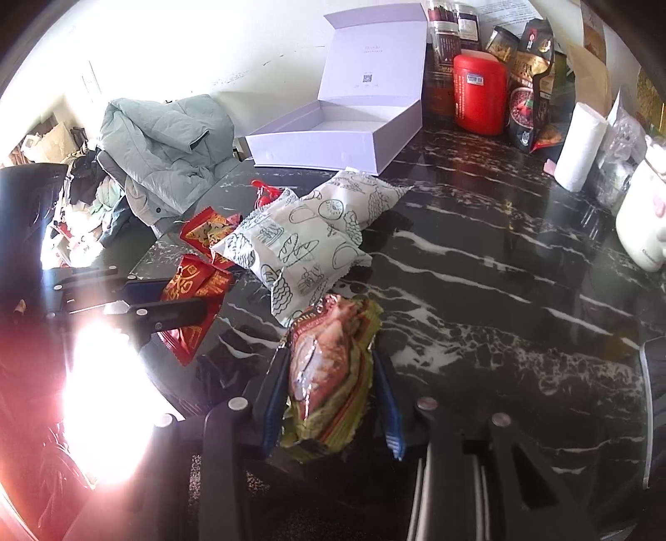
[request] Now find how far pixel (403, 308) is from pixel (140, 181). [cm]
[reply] approx. 84.2 cm
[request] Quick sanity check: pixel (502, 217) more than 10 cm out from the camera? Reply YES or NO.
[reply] YES
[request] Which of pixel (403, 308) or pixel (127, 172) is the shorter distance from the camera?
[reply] pixel (403, 308)
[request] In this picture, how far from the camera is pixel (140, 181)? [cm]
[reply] approx. 58.6 cm
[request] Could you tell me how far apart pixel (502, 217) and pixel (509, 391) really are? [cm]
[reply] approx. 17.8 cm
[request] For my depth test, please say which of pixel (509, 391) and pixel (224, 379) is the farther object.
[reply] pixel (224, 379)
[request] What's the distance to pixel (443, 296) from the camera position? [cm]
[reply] approx. 17.8 cm
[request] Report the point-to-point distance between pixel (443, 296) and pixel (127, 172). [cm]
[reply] approx. 90.6 cm
